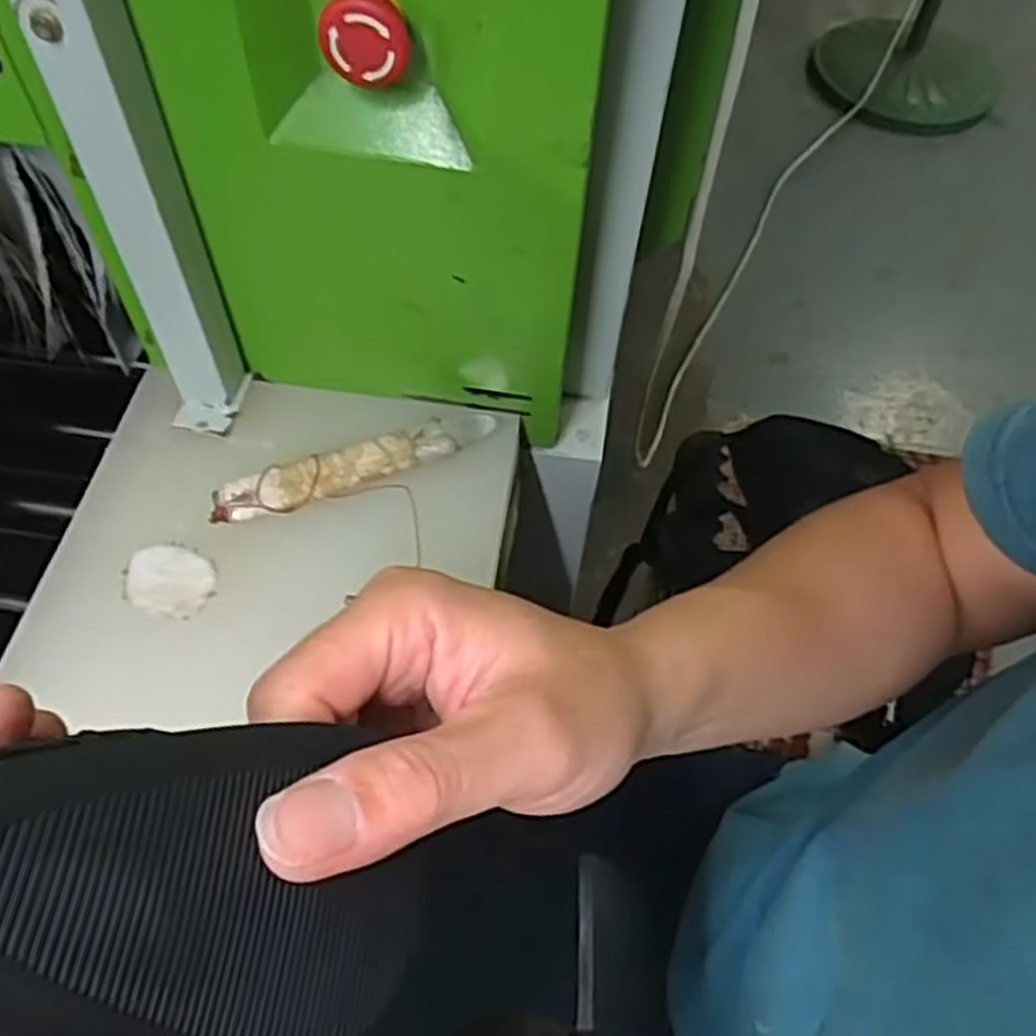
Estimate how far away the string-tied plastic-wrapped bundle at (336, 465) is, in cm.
50.9
